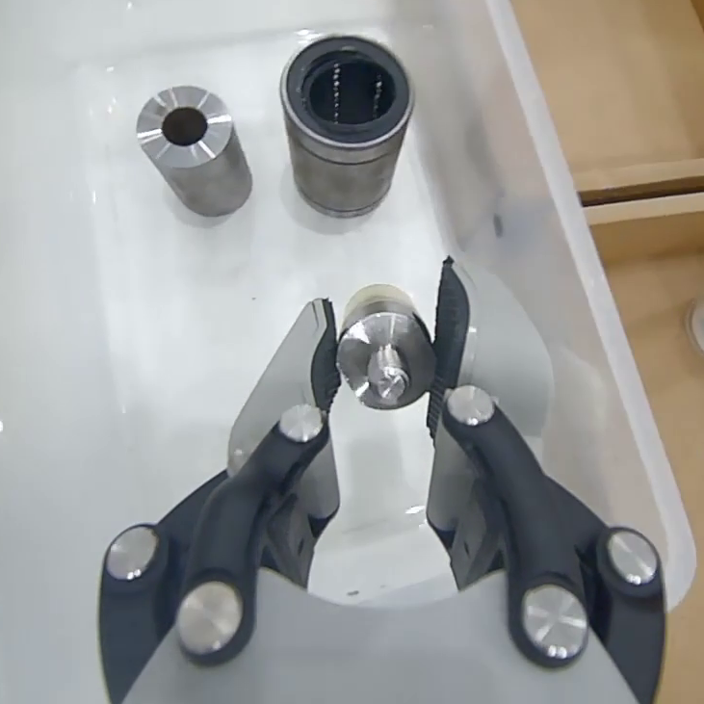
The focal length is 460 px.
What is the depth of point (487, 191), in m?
0.194
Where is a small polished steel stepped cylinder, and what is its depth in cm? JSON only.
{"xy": [185, 131], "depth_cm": 19.3}
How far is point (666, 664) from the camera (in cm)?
21.3
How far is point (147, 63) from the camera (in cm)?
24.2
